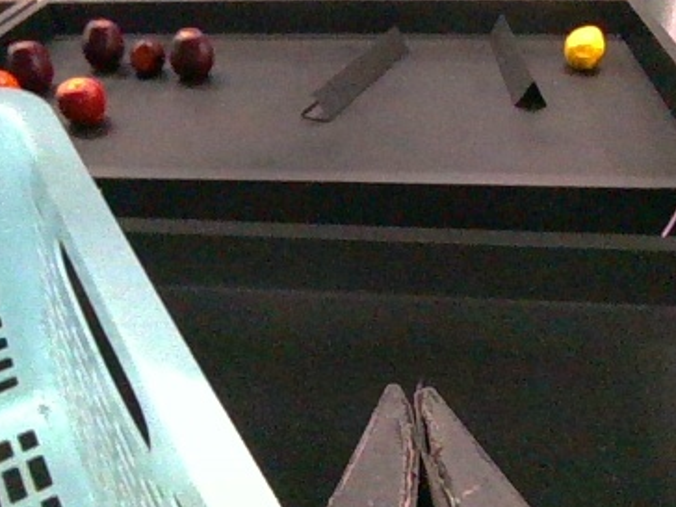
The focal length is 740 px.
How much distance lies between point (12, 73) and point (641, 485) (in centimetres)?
112.9

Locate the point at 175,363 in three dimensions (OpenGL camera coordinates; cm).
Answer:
(-4.9, -3.3, -22.6)

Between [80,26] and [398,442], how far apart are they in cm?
155.8

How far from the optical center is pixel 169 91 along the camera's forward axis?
1228 millimetres

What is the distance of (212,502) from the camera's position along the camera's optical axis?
0.629 feet

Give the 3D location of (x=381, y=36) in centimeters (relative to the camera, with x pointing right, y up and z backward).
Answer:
(8.4, 41.9, -142.0)

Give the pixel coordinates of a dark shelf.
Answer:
[403, 117]

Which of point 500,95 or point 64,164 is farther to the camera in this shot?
point 500,95

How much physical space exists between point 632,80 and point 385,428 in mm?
1239

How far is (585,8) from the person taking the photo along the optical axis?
1362 mm

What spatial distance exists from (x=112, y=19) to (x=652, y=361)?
121.8 cm

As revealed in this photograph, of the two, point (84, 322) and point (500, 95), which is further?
point (500, 95)

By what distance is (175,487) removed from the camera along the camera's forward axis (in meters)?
0.218

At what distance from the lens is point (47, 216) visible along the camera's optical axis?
1.017 ft

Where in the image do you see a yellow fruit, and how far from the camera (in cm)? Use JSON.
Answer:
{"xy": [582, 45], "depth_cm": 122.4}

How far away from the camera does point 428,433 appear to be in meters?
0.085

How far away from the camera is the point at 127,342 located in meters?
0.231

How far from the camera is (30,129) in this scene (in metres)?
0.318
